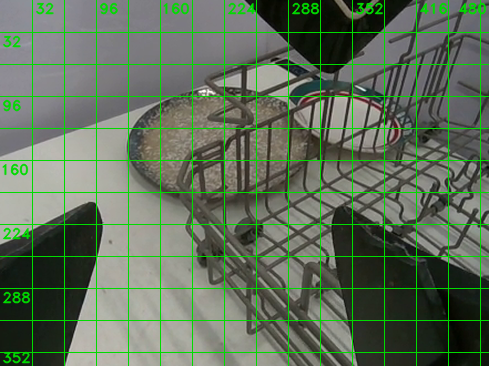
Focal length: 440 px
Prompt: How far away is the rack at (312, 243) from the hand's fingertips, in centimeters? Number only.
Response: 36.3

